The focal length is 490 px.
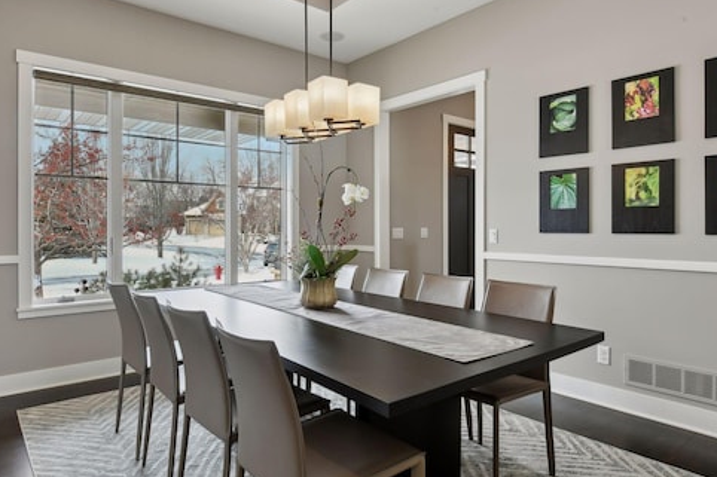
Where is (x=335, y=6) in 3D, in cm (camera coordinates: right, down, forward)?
(-19, -193, 403)

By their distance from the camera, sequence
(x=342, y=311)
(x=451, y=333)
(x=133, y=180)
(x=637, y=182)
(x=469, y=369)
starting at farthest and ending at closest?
(x=133, y=180)
(x=637, y=182)
(x=342, y=311)
(x=451, y=333)
(x=469, y=369)

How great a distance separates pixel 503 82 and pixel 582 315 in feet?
6.07

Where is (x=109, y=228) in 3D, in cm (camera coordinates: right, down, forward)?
(-199, -9, 388)

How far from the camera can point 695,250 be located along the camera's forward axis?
9.44 ft

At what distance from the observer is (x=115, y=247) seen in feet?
12.8

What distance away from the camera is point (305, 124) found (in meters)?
2.62

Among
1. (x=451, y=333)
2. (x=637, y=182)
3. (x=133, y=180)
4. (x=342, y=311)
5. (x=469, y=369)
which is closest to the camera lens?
(x=469, y=369)

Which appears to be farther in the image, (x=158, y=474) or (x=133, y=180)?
(x=133, y=180)

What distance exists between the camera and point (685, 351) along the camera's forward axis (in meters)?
2.93

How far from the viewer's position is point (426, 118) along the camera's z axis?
18.7 feet

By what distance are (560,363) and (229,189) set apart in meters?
3.14

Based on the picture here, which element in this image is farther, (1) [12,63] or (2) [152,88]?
(2) [152,88]

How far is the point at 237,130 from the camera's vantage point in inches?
181

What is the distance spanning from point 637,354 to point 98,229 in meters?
3.96

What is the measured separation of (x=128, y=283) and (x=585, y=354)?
11.4 feet

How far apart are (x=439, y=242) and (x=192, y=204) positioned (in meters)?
2.87

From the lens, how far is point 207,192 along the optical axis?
4.42m

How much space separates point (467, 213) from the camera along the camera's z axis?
21.0 ft

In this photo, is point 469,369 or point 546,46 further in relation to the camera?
point 546,46

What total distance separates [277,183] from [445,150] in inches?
84.8

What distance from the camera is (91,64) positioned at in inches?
145

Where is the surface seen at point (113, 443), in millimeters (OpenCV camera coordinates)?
(-1331, 1114, 2659)
